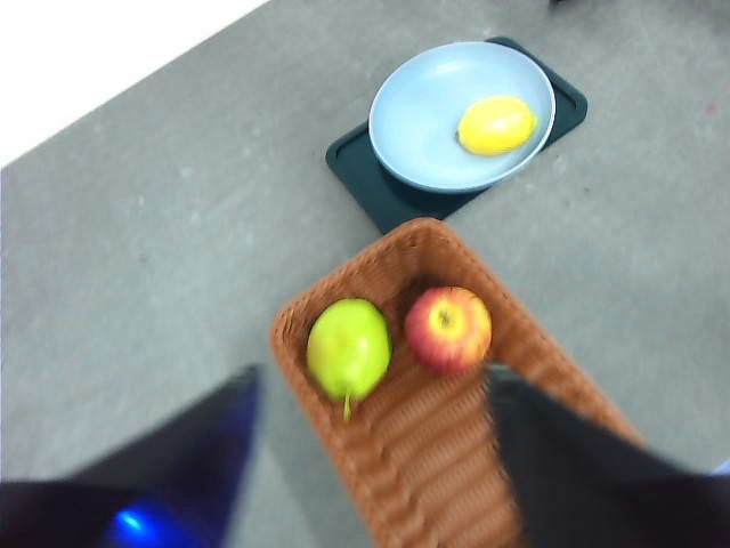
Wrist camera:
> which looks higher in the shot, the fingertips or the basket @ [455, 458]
The fingertips are higher in the shot.
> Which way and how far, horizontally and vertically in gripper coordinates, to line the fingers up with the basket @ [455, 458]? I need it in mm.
Move the gripper 71 mm to the right and 232 mm down.
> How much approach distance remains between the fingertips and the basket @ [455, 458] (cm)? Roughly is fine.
Around 25 cm forward.
